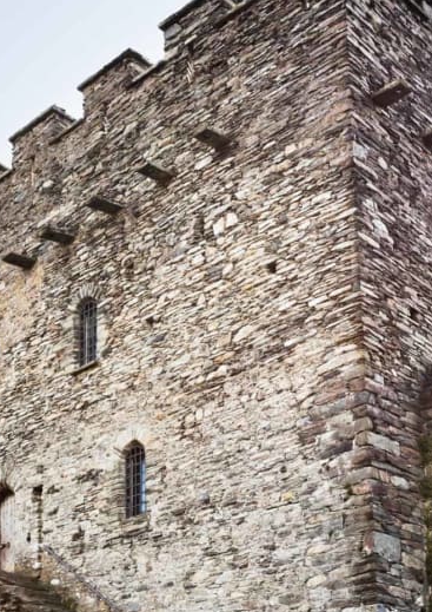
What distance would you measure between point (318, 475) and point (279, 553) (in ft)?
4.04

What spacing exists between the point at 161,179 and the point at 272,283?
373cm

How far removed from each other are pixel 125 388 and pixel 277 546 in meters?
4.81

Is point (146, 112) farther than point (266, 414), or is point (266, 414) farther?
point (146, 112)

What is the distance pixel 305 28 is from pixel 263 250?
363cm

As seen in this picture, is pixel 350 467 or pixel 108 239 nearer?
pixel 350 467

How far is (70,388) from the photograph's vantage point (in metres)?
19.7

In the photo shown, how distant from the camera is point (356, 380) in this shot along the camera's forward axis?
14.5m

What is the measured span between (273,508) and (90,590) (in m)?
4.53

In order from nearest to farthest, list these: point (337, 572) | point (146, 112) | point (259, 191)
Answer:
point (337, 572) < point (259, 191) < point (146, 112)

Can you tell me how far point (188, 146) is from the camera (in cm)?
1885

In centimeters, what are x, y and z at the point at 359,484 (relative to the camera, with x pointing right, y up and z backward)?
(188, -233, -1398)

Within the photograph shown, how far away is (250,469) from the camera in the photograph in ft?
51.0

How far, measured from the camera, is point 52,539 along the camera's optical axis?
1899 centimetres

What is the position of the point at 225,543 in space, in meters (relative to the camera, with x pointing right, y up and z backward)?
(0.14, -3.45, -15.57)

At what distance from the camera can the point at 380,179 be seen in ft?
53.5

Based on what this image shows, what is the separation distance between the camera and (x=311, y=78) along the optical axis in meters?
16.9

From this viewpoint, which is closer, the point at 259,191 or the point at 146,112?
the point at 259,191

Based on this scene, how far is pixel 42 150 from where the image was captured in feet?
74.6

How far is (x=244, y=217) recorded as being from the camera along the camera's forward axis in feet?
56.2

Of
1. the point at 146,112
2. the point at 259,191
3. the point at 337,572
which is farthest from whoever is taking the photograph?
the point at 146,112

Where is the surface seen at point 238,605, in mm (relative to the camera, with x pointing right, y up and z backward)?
(314, -4226, -15016)

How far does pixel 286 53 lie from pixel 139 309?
4905 mm
